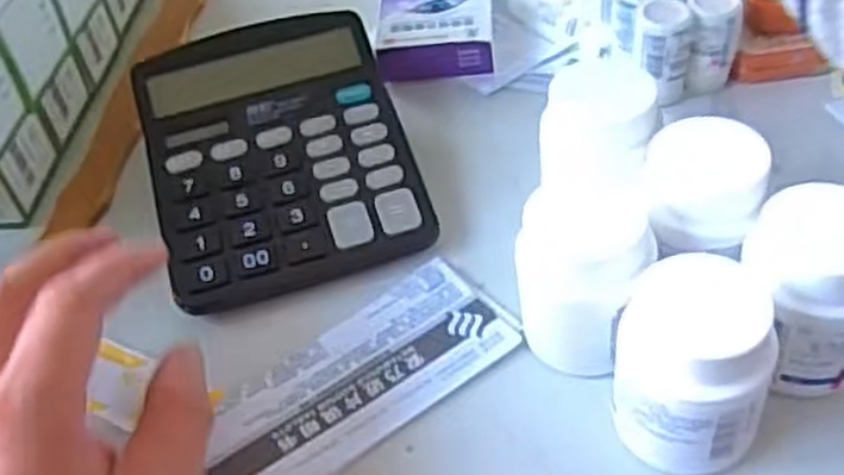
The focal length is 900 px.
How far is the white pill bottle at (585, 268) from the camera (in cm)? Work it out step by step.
Edges: (585, 183), (585, 377)
Actual size ≈ 7.2 cm
Apparent size = 377 - 183 = 194 px
Distance from the camera = focal length · actual size / apparent size = 900 · 7.2 / 194 = 33.4 cm
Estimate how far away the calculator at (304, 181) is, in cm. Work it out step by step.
Edges: (153, 200), (403, 127)
Actual size ≈ 12.4 cm
Apparent size = √((403 - 153)² + (200 - 127)²) = 260 px
Distance from the camera = focal length · actual size / apparent size = 900 · 12.4 / 260 = 42.9 cm
